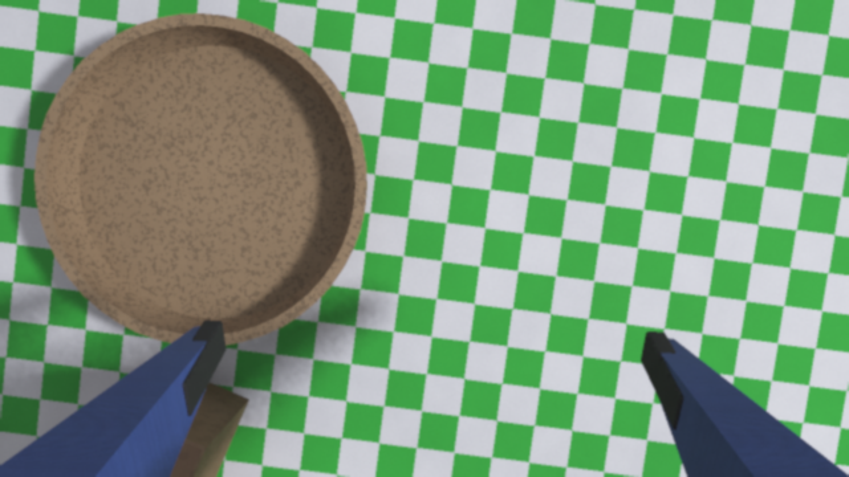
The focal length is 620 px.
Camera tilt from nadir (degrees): 3°
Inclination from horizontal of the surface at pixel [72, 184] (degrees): 70°
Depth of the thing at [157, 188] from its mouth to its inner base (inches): 0.6 in
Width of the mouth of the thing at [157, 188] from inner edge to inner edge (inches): 4.2 in
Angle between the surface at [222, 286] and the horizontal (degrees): 0°
